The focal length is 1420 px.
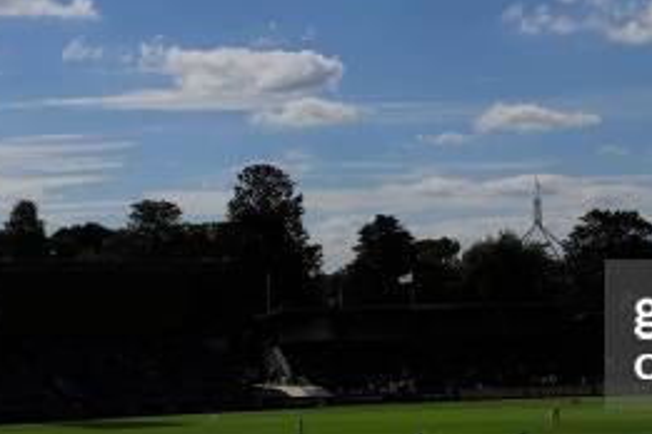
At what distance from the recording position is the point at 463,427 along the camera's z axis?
73.2m

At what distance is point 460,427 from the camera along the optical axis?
240 ft

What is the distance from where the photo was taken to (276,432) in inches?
2869

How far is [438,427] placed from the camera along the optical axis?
73.4 meters

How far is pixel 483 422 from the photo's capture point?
252 ft
